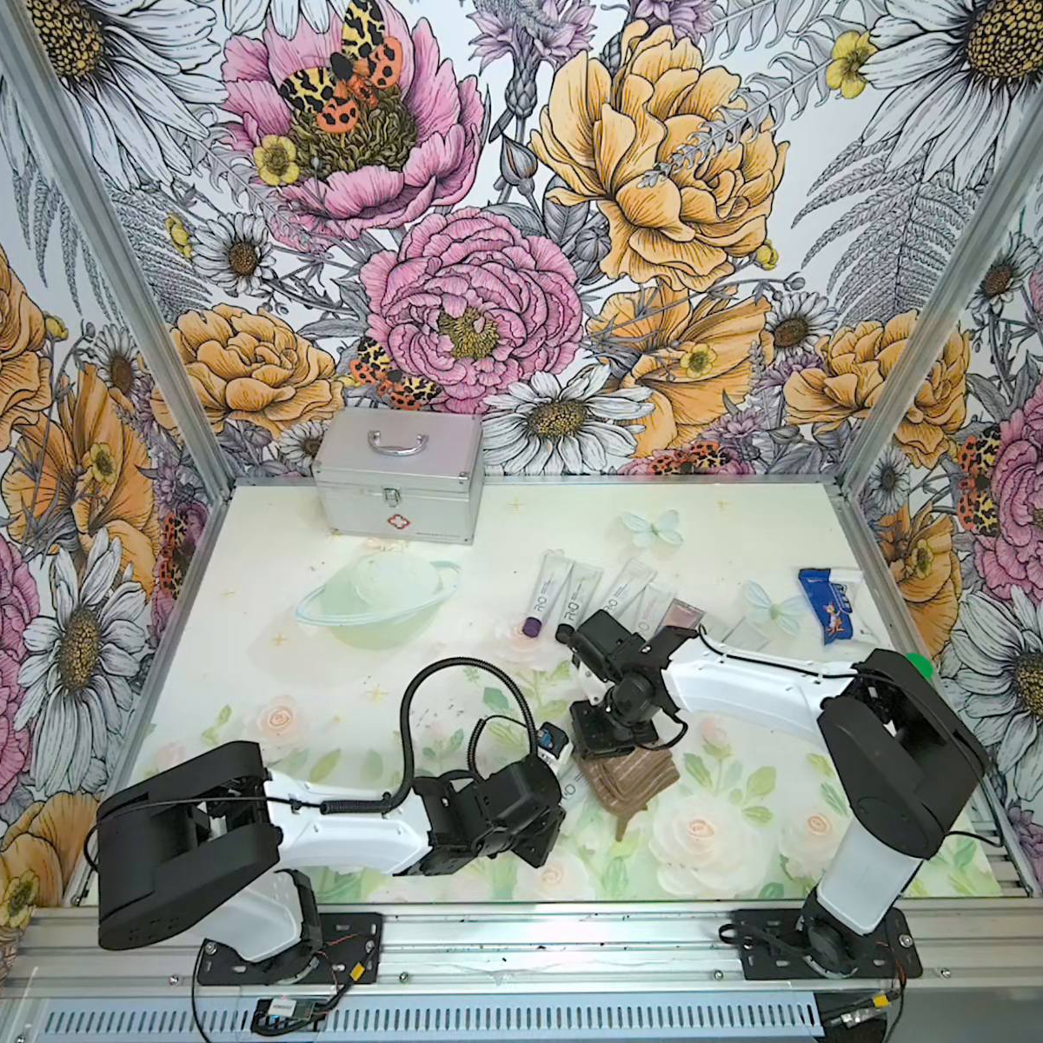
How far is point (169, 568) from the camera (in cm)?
109.8
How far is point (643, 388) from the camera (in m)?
1.121
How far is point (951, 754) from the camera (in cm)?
49.6
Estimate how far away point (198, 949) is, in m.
0.740
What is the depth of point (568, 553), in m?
1.135
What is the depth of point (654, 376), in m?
1.102
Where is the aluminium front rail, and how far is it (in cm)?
(480, 975), 74.3 cm
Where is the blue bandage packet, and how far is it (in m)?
(828, 600), 1.030 m
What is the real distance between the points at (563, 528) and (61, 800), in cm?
81.8
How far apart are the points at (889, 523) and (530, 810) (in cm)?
88.5
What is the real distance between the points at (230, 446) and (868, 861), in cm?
114.2
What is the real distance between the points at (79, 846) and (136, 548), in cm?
41.0
